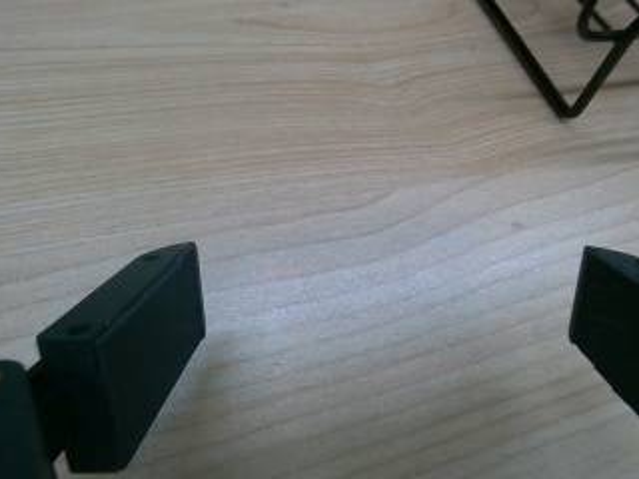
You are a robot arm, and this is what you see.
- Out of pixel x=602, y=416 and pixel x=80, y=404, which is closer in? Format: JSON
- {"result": "pixel x=80, y=404"}
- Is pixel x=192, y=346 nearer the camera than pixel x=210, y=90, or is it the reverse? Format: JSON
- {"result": "pixel x=192, y=346"}
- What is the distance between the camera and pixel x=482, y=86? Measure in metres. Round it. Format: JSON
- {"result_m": 0.17}
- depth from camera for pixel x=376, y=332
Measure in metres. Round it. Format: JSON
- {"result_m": 0.11}
